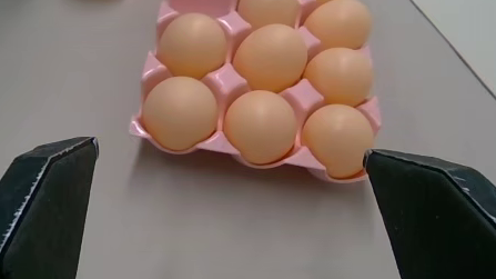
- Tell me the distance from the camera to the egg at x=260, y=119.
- 9 inches
